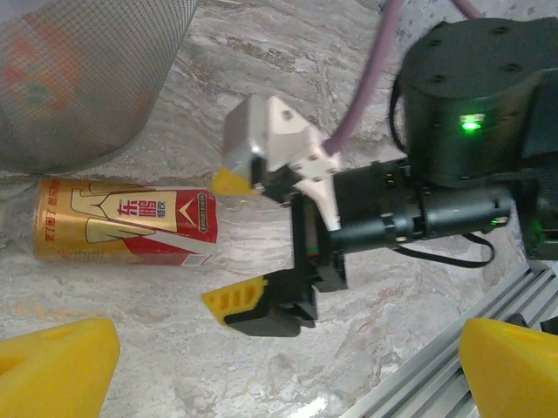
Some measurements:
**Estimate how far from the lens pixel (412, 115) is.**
15.7cm

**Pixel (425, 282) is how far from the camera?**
50.7cm

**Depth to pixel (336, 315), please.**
40.6cm

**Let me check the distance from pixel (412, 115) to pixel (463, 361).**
10.7cm

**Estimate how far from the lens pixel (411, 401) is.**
41.1cm

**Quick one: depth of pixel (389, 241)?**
21.4cm

